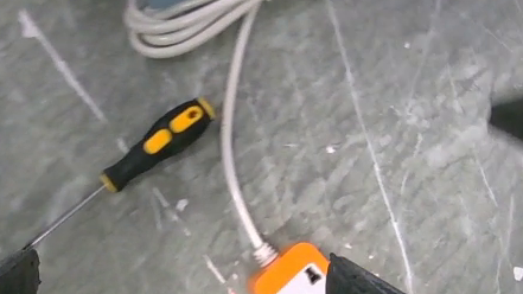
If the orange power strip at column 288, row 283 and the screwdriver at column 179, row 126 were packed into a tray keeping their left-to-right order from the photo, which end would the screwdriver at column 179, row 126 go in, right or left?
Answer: Left.
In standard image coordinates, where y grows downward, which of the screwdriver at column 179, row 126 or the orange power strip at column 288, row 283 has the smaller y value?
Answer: The screwdriver.
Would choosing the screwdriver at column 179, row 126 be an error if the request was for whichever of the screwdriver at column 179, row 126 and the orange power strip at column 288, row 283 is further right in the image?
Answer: Yes.
